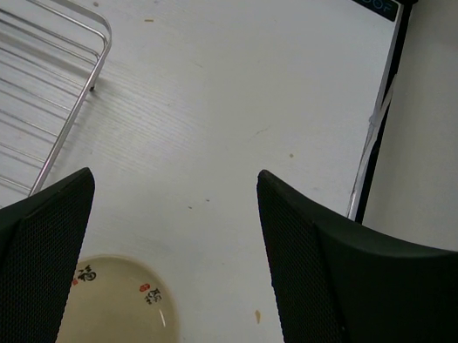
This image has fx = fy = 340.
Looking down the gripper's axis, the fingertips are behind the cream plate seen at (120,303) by 0.01 metres.
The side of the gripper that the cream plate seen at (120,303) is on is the left.
